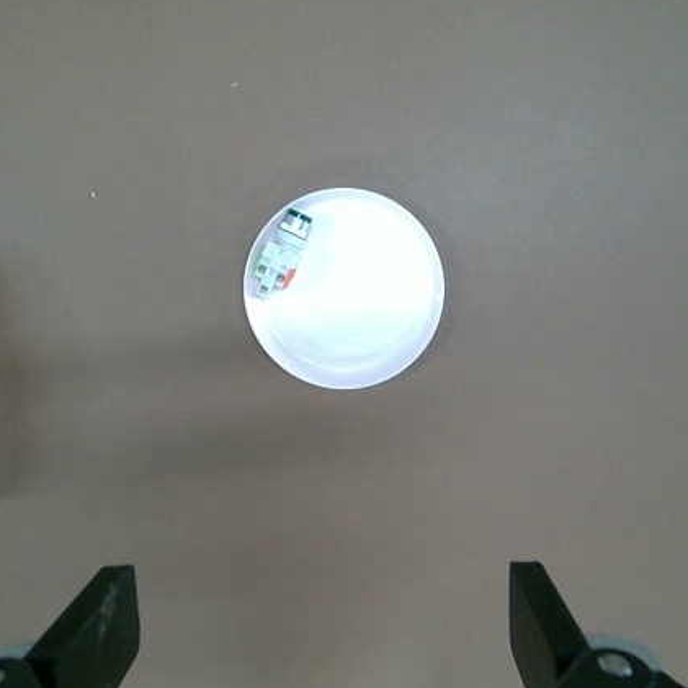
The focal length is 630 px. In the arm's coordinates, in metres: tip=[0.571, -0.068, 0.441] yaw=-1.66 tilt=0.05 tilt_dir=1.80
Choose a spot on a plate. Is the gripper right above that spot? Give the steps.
Plate: pixel (355, 317)
Spot straight below the gripper: (369, 348)
Gap right in the image ≈ -0.013 m
Gap up in the image ≈ 0.029 m
Image right, in the arm's axes = (cos(yaw), sin(yaw)) = (cos(-1.66), sin(-1.66)) = (-0.089, -0.996)
Image up, in the arm's axes = (-sin(yaw), cos(yaw)) = (0.996, -0.089)
Move = gap right × image right + gap up × image up = -0.013 × (-0.089, -0.996) + 0.029 × (0.996, -0.089) = (0.030, 0.010) m
New position = tip + move = (0.571, -0.068) + (0.030, 0.010) = (0.601, -0.058) m
Distance to move = √(0.030² + 0.010²) = 0.032 m
Lined up (within 0.02 m)? 0.032 ≥ 0.02, so no
